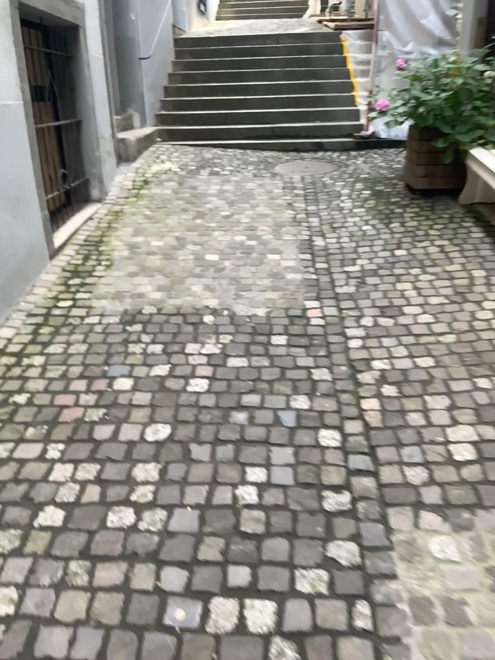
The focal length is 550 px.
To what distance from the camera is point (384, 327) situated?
287 cm

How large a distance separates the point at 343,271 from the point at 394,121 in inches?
63.0

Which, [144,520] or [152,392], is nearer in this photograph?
[144,520]

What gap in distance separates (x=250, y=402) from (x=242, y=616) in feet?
3.17

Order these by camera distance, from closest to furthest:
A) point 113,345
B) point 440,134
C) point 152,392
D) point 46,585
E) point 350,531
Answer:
point 46,585
point 350,531
point 152,392
point 113,345
point 440,134

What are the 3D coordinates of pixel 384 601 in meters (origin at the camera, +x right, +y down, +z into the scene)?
(0.39, 0.79, 1.56)

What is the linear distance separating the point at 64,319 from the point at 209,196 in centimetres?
238

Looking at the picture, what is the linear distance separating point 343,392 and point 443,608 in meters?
1.01

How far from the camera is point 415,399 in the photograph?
2324 mm

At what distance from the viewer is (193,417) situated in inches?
88.9

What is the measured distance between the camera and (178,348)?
8.93 feet

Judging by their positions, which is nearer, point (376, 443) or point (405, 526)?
point (405, 526)

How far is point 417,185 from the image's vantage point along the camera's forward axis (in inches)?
176

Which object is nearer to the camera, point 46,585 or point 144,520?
point 46,585

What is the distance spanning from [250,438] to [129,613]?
81 centimetres

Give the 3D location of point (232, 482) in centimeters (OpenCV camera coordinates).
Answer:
(-5, 56, 195)

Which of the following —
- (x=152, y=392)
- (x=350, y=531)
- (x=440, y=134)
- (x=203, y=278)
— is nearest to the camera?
(x=350, y=531)

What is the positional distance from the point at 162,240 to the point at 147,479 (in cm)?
245

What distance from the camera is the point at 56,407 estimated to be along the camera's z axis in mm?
2316

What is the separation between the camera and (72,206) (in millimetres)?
4480

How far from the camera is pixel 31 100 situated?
388cm

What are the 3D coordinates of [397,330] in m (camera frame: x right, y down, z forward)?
(0.78, 0.04, 2.84)

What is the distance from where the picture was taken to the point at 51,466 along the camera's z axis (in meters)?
2.01
